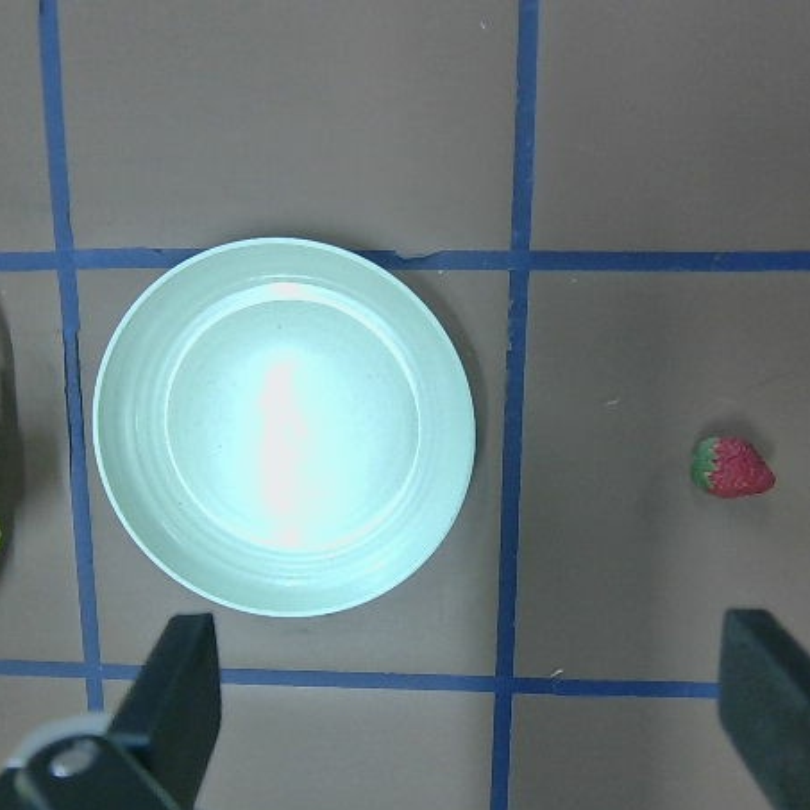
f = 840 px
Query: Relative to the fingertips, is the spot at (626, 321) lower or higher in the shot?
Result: higher
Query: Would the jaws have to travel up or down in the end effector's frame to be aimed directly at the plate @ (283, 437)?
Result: down
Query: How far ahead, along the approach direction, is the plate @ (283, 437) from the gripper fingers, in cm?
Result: roughly 28.3 cm
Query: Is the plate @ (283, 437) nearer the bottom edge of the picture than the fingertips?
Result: no
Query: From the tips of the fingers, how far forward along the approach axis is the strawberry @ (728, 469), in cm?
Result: roughly 25.6 cm
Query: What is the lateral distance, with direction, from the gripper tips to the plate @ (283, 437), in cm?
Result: left: 8.4 cm
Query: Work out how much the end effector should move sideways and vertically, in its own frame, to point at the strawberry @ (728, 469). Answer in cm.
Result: right: 14.1 cm / down: 3.5 cm
